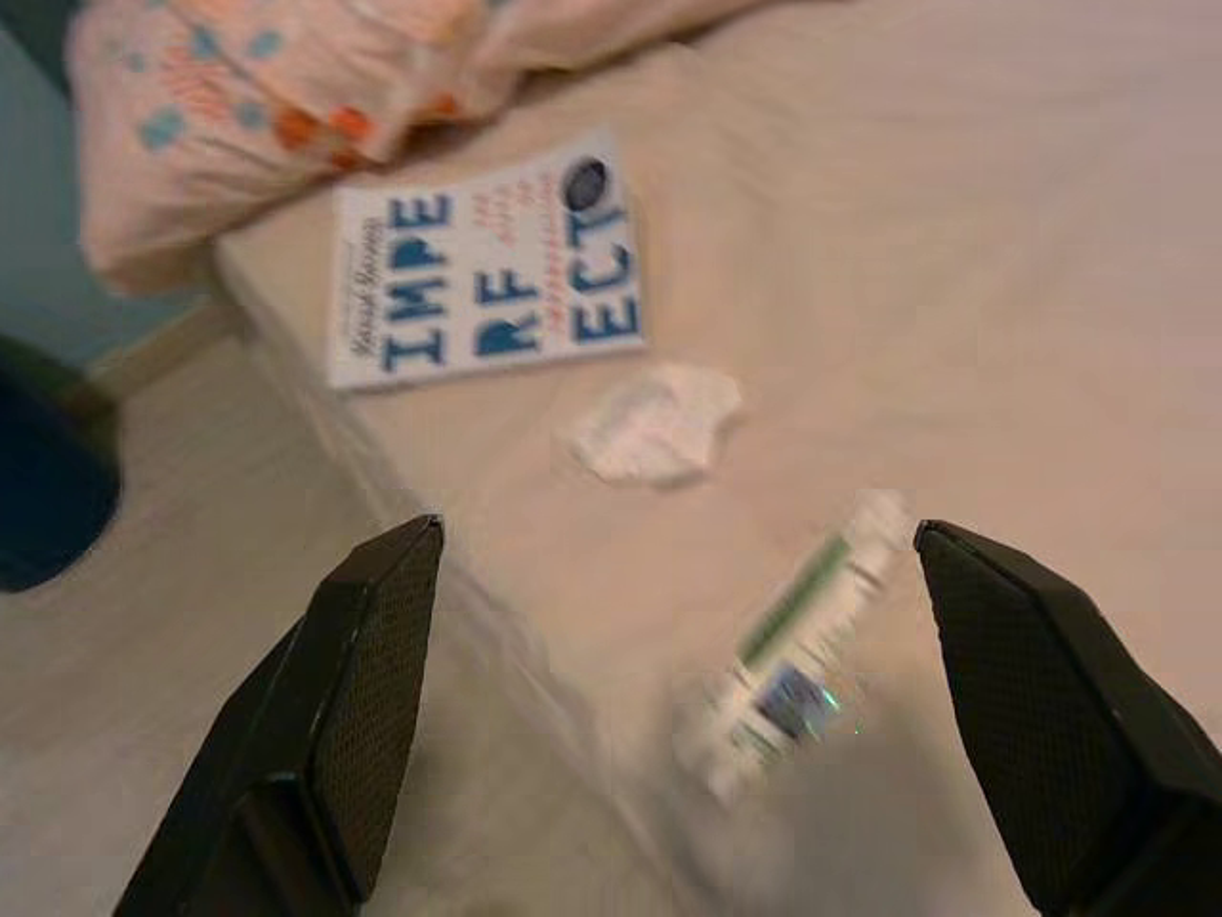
how wide the crumpled white tissue is in meters? Number only.

0.078

I want the one farther from the camera, the white book or the crumpled white tissue.

white book

Report the point-to-point distance between the white book and the small tube. (Unit: meters) Number only.

0.272

